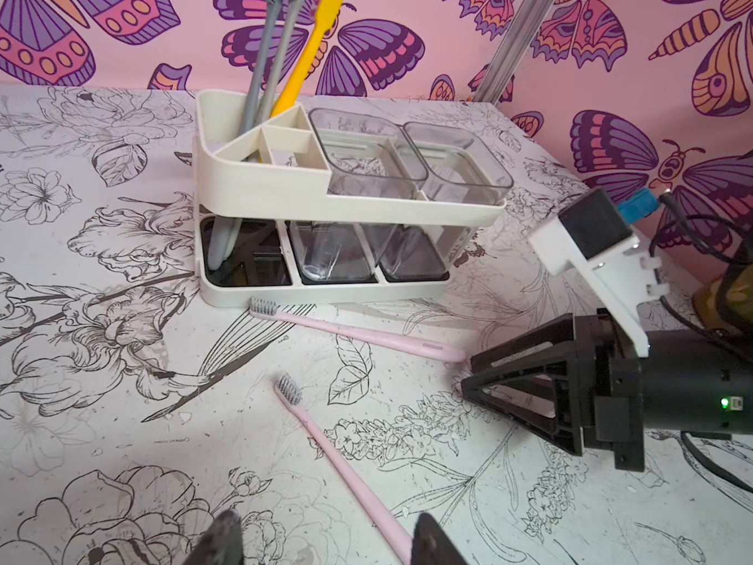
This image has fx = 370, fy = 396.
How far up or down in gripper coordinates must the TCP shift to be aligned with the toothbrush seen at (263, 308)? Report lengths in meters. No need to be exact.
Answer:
Down 0.03 meters
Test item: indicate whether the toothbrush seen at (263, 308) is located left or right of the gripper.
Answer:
Left
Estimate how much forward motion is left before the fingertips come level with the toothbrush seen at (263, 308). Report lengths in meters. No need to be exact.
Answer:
0.20 meters
